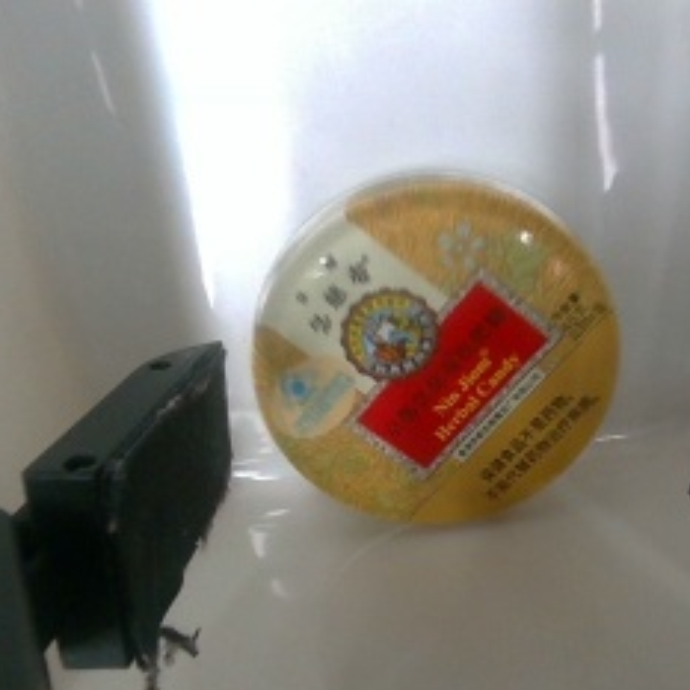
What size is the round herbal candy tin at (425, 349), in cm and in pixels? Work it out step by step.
Physical span ≈ 6.7 cm
Edges: (256, 349), (617, 349)
Span in pixels = 617 − 256 = 361 px
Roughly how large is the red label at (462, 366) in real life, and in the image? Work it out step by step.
Physical span ≈ 3.6 cm
Edges: (391, 447), (513, 310)
Span in pixels = √((513 − 391)² + (447 − 310)²) = 183 px
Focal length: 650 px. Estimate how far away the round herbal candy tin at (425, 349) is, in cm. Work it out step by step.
Depth = focal length × physical span / span in pixels = 650 × 6.7 / 361 = 12.1 cm
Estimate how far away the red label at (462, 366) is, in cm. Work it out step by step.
Depth = focal length × physical span / span in pixels = 650 × 3.6 / 183 = 12.8 cm
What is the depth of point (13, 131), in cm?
13.1
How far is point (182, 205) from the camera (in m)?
0.14
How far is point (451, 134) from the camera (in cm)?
13.4
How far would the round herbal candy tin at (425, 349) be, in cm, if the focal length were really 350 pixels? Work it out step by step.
Depth = focal length × physical span / span in pixels = 350 × 6.7 / 361 = 6.5 cm
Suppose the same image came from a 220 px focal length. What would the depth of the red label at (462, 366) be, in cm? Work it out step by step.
Depth = focal length × physical span / span in pixels = 220 × 3.6 / 183 = 4.3 cm
